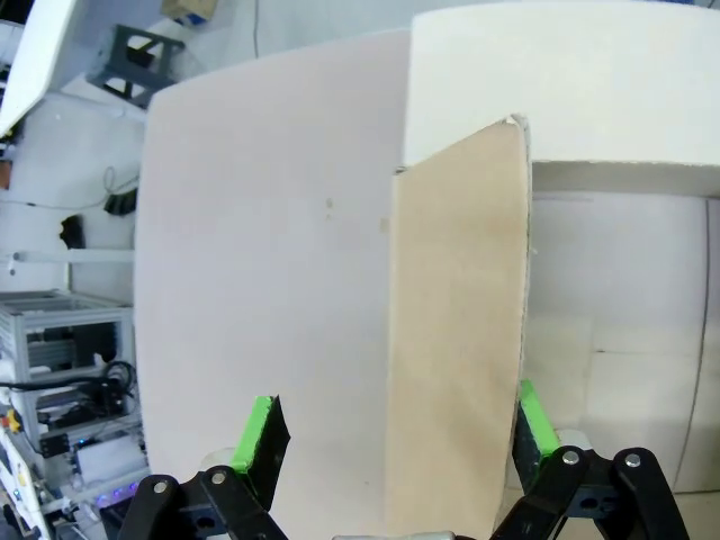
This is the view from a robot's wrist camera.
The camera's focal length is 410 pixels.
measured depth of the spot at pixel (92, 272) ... 205.1 centimeters
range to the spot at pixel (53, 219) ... 230.0 centimeters
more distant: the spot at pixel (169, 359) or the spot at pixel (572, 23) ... The spot at pixel (169, 359)
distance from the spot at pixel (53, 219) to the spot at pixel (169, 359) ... 277.9 centimeters
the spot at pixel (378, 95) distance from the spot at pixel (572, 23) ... 19.2 centimeters
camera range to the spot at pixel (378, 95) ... 34.6 centimeters
